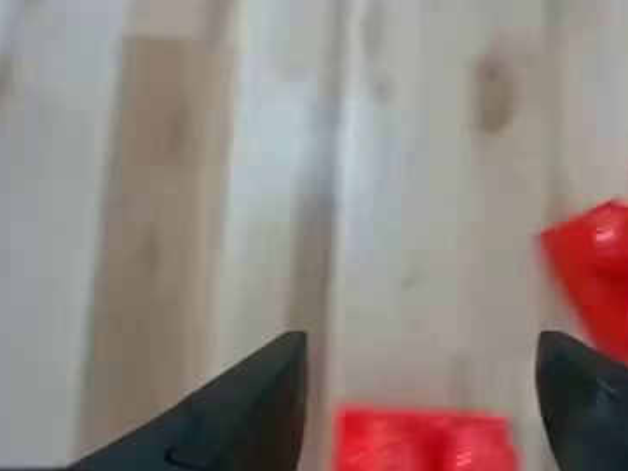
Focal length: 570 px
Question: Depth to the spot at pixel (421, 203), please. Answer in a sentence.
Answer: I'd say 226 millimetres.

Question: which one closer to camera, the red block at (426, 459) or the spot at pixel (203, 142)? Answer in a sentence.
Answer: That would be the red block at (426, 459).

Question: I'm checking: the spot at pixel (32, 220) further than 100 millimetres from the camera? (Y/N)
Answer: Y

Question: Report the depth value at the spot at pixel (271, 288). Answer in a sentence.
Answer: It's roughly 217 millimetres from the lens.

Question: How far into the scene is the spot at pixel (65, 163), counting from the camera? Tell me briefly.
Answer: 220 millimetres, roughly.

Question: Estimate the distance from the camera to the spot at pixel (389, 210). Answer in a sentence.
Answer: The camera is 225 millimetres from the spot at pixel (389, 210).

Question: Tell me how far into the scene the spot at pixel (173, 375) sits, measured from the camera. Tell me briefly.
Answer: 210 millimetres from the camera.

